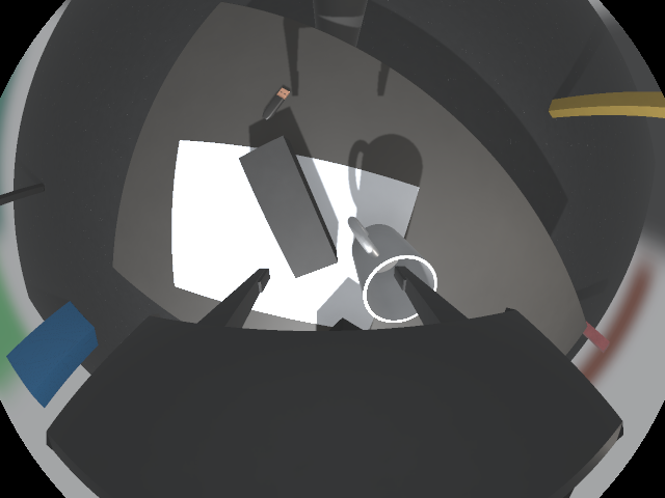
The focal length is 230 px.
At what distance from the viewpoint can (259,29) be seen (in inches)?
7.81

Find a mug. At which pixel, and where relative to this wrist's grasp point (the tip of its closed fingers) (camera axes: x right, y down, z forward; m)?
(383, 281), offset (0.068, 0.027, 0.142)

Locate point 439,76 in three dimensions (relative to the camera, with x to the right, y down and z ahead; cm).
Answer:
(53.9, -87.6, 82.6)

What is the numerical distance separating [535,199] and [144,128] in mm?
1814

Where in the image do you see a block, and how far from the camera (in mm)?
[289, 206], 247 mm

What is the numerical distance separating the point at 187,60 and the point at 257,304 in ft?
1.330

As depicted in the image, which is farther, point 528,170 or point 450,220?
point 528,170

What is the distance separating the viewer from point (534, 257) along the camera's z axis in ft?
1.058

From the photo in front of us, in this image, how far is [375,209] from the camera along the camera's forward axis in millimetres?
292

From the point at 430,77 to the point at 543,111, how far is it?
2.983 ft

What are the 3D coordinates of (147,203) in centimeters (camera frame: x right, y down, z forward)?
(-30.3, -7.4, 27.9)

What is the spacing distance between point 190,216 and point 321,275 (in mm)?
215

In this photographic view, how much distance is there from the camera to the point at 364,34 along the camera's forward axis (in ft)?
2.480

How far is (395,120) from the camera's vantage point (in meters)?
0.252

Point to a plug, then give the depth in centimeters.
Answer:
(275,104), 23.6 centimeters

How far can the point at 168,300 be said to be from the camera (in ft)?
1.115

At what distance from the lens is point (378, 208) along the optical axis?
0.291 m

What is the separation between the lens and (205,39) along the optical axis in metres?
0.195

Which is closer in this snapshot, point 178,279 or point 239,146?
point 239,146

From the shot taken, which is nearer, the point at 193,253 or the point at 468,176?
the point at 468,176
